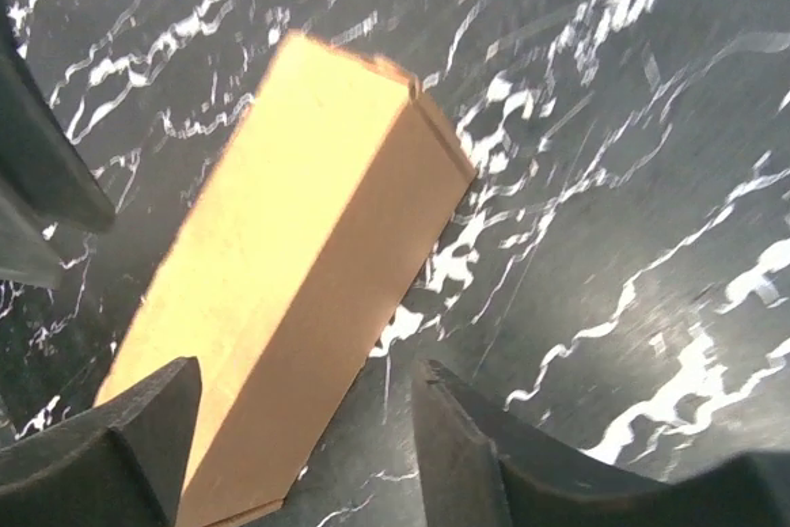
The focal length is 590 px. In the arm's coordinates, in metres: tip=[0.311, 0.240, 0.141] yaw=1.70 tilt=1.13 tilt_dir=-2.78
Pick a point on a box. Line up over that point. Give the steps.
Box: at (341, 178)
Where the gripper would land: (433, 391)
Error right in the picture ~ 0.000 m
Error up in the picture ~ 0.063 m
Picture right, in the arm's axes = (cos(yaw), sin(yaw)) = (cos(1.70), sin(1.70)) = (-0.129, 0.992)
Picture up, in the arm's axes = (-sin(yaw), cos(yaw)) = (-0.992, -0.129)
Move = error right * picture right + error up * picture up = 0.000 * (-0.129, 0.992) + 0.063 * (-0.992, -0.129) = (-0.062, -0.008) m
Target = tip + move = (0.311, 0.240) + (-0.062, -0.008) = (0.249, 0.232) m
Length of the move = sqrt((-0.062)**2 + (-0.008)**2) = 0.063 m
Lined up before the move (within 0.02 m)? 0.063 >= 0.02, so no
